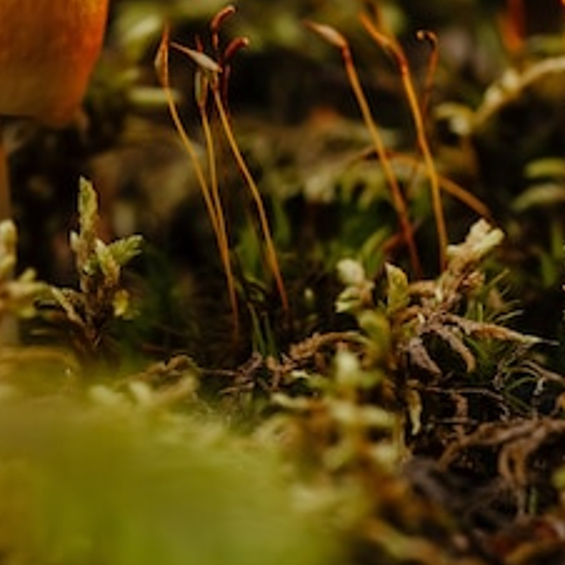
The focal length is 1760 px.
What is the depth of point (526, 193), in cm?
20.5
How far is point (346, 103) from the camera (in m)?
0.236
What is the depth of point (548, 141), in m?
0.216
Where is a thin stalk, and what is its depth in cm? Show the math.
Pixel: (198, 176)
Edges: (161, 33), (238, 336)
Span in pixels = sqrt((238 - 161)^2 + (336 - 33)^2) = 313 px
True span: about 3.3 cm
Distance from the camera = focal length * true span / span in pixels = 1760 * 3.3 / 313 = 18.6 cm
